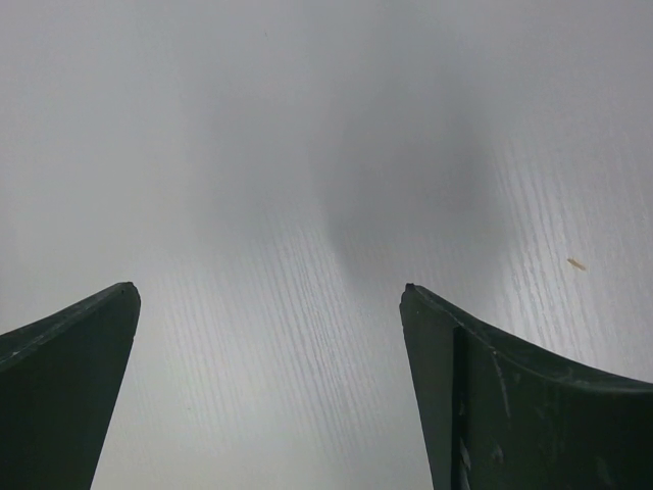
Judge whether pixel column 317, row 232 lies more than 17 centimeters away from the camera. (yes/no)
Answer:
Yes.
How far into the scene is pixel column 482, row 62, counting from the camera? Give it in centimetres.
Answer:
20.6
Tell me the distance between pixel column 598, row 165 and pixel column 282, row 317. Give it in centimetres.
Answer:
16.6
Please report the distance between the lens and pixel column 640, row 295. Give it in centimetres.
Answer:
19.9
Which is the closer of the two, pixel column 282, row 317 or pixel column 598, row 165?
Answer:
pixel column 598, row 165
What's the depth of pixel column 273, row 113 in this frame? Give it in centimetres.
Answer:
23.5
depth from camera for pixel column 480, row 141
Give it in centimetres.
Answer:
20.9
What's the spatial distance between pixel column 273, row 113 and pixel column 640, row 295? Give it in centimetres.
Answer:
18.9
